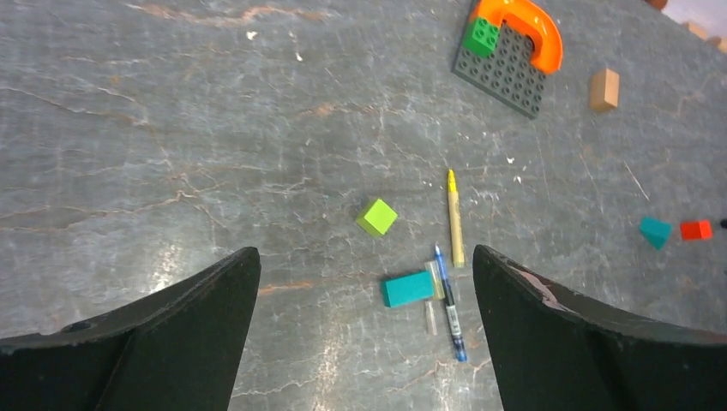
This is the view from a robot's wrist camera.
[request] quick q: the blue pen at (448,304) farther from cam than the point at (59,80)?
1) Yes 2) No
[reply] 1) Yes
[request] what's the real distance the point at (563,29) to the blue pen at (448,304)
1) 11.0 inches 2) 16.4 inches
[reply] 2) 16.4 inches
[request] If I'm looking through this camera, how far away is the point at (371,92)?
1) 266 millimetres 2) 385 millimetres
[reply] 2) 385 millimetres
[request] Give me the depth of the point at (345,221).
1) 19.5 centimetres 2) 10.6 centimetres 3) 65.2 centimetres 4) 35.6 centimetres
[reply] 4) 35.6 centimetres
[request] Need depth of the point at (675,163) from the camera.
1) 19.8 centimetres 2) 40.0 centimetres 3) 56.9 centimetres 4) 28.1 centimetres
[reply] 3) 56.9 centimetres
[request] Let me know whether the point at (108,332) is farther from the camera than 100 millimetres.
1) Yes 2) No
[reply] 2) No
